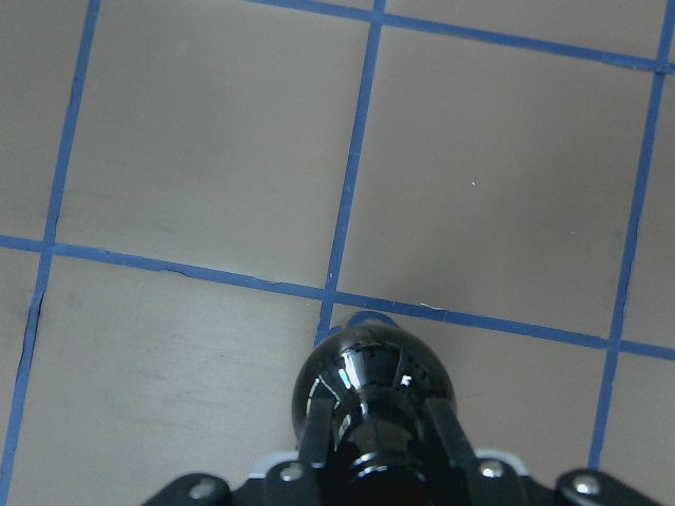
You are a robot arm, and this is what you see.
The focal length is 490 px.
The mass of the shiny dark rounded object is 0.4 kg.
1. Tell me the distance between the camera and the spot at (x=368, y=389).
18.6 centimeters.
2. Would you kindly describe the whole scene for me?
A pale, greyish flat surface is divided into large sections by a grid of blue lines. At the bottom of the view, a glossy, dark rounded object sits between the dark fingers of a gripper, with bright reflections on its surface. The rest of the surface is mostly bare, apart from a few small specks and marks.
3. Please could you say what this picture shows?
The picture shows a dark gripper at a shiny black rounded object on a pale surface marked with a blue grid.
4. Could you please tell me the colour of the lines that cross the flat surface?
The lines are blue.
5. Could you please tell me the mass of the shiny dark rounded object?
The shiny dark rounded object has a mass of 0.4 kg.
